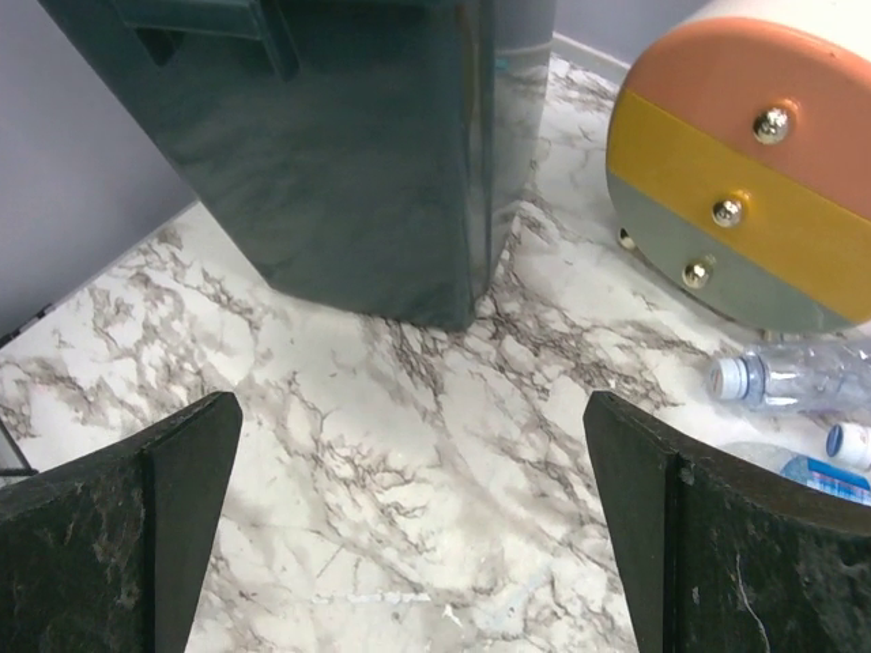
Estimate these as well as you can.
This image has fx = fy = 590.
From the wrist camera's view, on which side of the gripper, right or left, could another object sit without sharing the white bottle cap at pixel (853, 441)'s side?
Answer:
left
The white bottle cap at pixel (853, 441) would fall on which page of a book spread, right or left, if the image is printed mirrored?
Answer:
left
